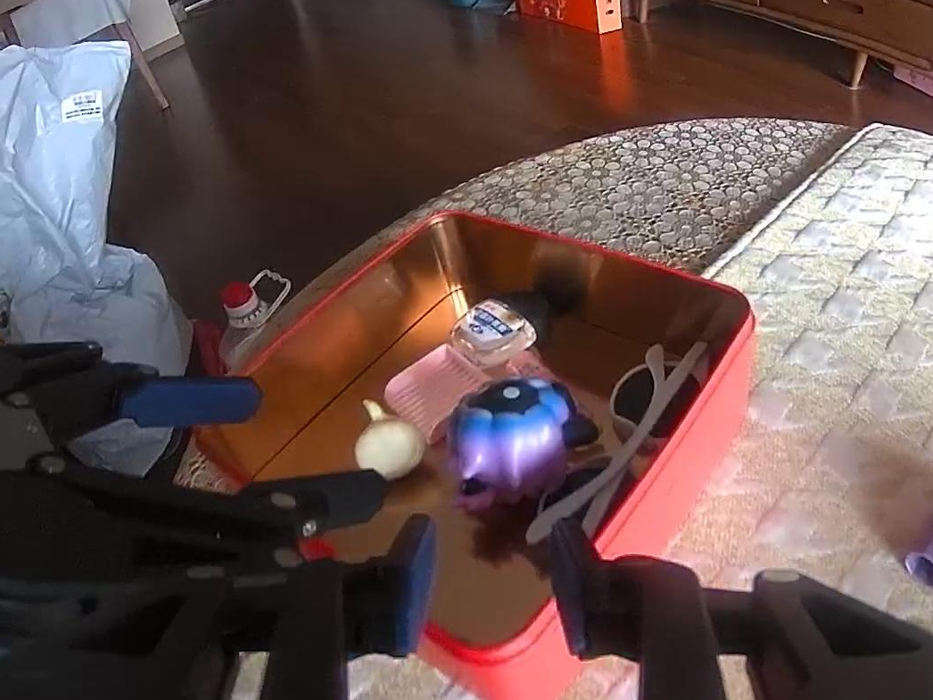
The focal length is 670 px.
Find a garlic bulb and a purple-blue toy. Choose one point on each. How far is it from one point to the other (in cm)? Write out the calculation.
Garlic bulb: at (389, 448), depth ≈ 28.4 cm
Purple-blue toy: at (510, 441), depth ≈ 24.7 cm
Gap in the image plane ≈ 5.2 cm
Depth gap = 28.4 - 24.7 = 3.7 cm
Straight-line distance = √(gap in the image plane² + depth gap²) = √(5.2² + 3.7²) = 6.4 cm
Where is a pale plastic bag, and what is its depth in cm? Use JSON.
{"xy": [54, 196], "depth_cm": 69.7}
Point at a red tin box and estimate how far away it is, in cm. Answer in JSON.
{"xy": [688, 445], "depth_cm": 23.2}
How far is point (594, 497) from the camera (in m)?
0.251
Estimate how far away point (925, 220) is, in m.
0.369
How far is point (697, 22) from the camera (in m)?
1.974
